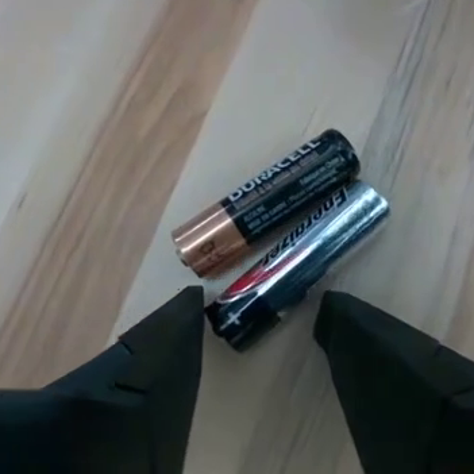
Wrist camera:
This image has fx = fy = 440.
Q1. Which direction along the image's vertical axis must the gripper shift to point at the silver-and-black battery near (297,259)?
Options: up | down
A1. up

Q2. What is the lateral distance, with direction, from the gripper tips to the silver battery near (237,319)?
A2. 0.8 cm left

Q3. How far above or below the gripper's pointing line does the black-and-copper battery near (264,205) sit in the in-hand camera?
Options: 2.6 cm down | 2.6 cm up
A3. 2.6 cm up

